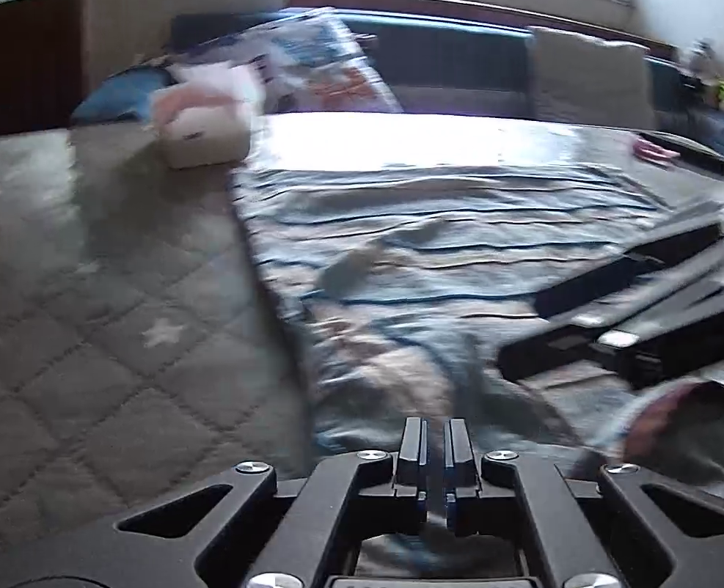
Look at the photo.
> Looking at this photo, what's the depth of the spot at pixel 322,393?
23.1 centimetres
> Looking at this photo, what's the depth of the spot at pixel 616,399?
24.9 centimetres
> Looking at this photo, what's the depth of the spot at pixel 384,265?
35.1 centimetres
> Looking at this photo, what's the depth of the spot at pixel 205,148?
48.5 centimetres
> Looking at this photo, what's the depth of the spot at pixel 194,178?
46.9 centimetres
> Looking at this photo, what's the depth of the spot at pixel 593,133?
74.0 centimetres
